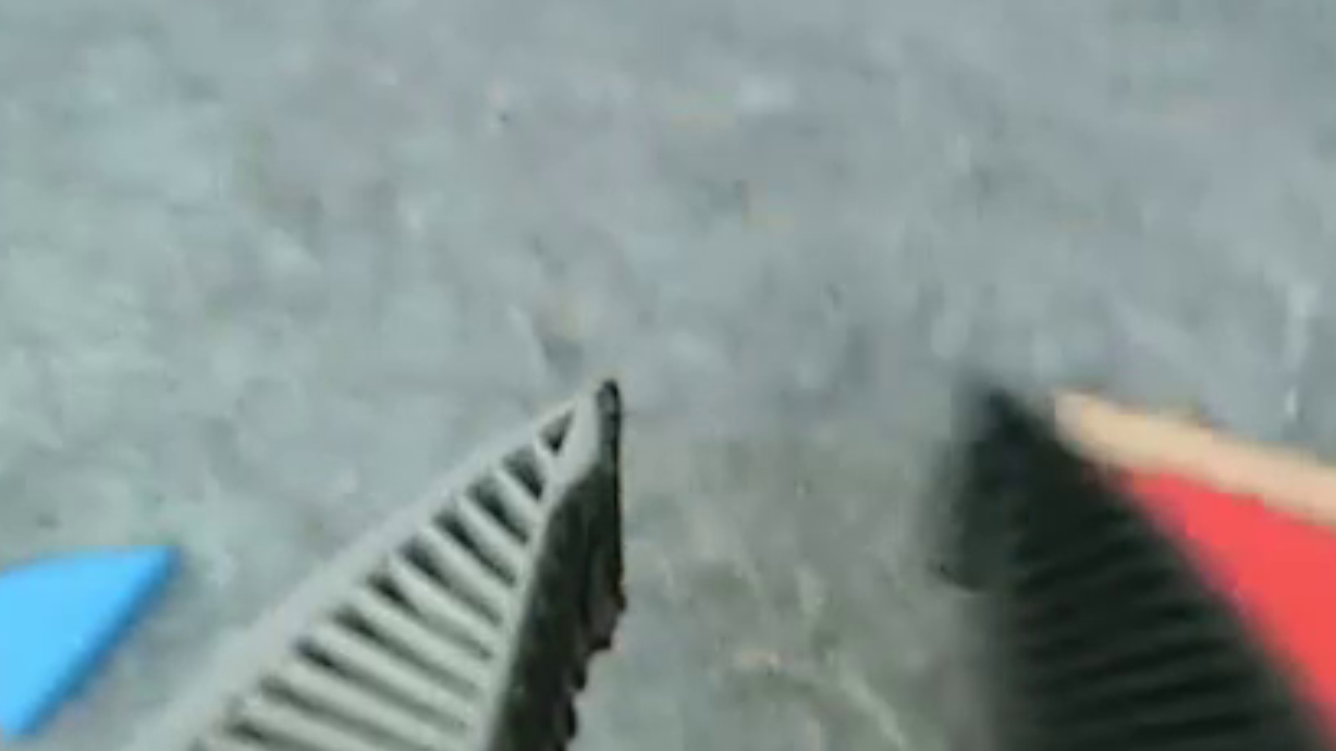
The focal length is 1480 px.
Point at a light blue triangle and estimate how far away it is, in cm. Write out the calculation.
Location: (14, 628)
Endpoints: (10, 567), (45, 720)
Size in pixels = √((45 - 10)² + (720 - 567)²) = 157 px
Physical size ≈ 2.3 cm
Depth = focal length × physical size / size in pixels = 1480 × 2.3 / 157 = 21.7 cm
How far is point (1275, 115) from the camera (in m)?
0.239
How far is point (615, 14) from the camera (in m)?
0.253
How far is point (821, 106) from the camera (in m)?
0.242
